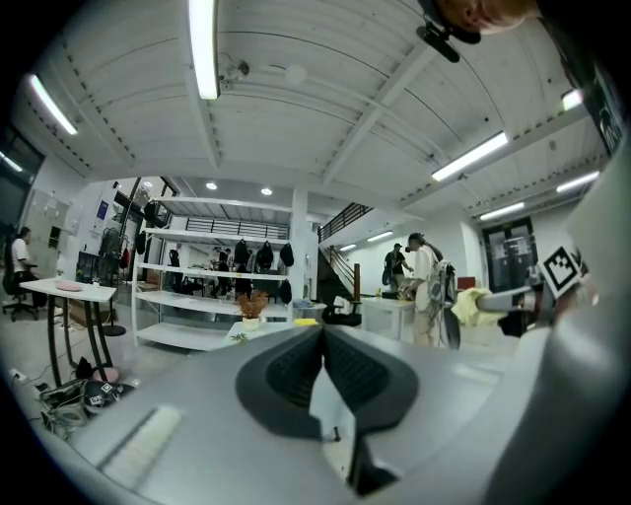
[request] Using depth, how far is pixel (385, 199) from pixel (415, 302)? [m]
[reply] Approx. 2.57 meters.
[request] What depth would a depth sensor at the camera report for pixel (297, 271)? [m]
[reply] Approx. 2.10 meters.
[request] Given pixel (385, 135) and pixel (376, 260), return the one closer to the camera.
[reply] Pixel (385, 135).
[request] Of pixel (448, 233) and pixel (425, 185), which has the smaller depth?
[reply] Pixel (425, 185).
[request] From the camera, how far is pixel (415, 302)? [m]
[reply] Approx. 1.29 meters.
[request] Compute the norm of the vector from pixel (448, 233) to pixel (385, 135). [m]
[reply] Approx. 2.98 meters.
[request] How far is pixel (425, 185) located from pixel (297, 271)? [m]
[reply] Approx. 3.05 meters.
